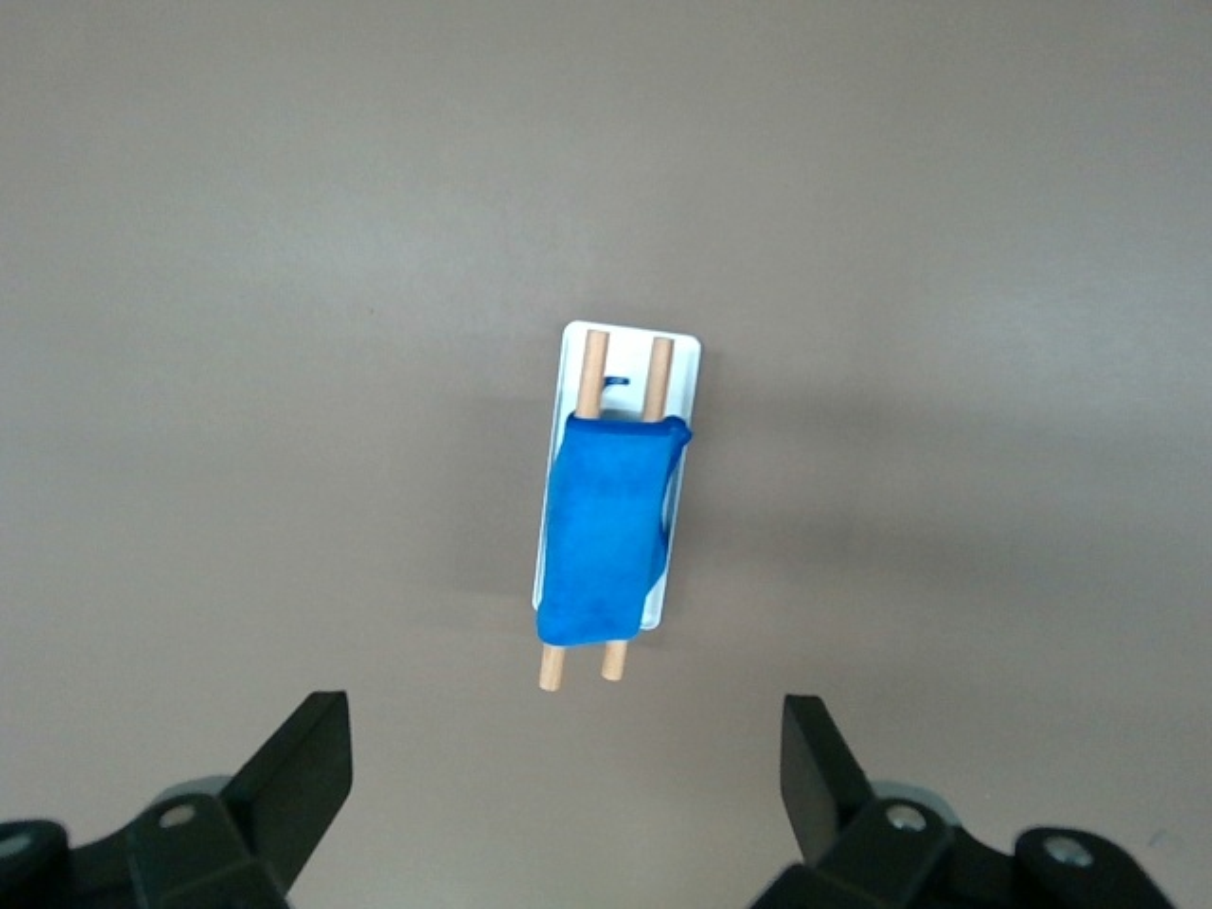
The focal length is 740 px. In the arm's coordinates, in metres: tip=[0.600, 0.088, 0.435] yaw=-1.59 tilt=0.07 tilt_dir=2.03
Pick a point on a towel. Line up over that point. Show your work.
Towel: pixel (606, 531)
Spot straight below the gripper: (625, 500)
Gap right in the image ≈ -0.013 m
Gap up in the image ≈ -0.019 m
Image right, in the arm's axes = (cos(yaw), sin(yaw)) = (cos(-1.59), sin(-1.59)) = (-0.019, -1.000)
Image up, in the arm's axes = (-sin(yaw), cos(yaw)) = (1.000, -0.019)
Move = gap right × image right + gap up × image up = -0.013 × (-0.019, -1.000) + (-0.019) × (1.000, -0.019) = (-0.019, 0.013) m
Goal = tip + move = (0.600, 0.088) + (-0.019, 0.013) = (0.581, 0.101) m
Length of the move = √((-0.019)² + 0.013²) = 0.023 m
Lined up already (within 0.02 m)? 0.023 ≥ 0.02, so no
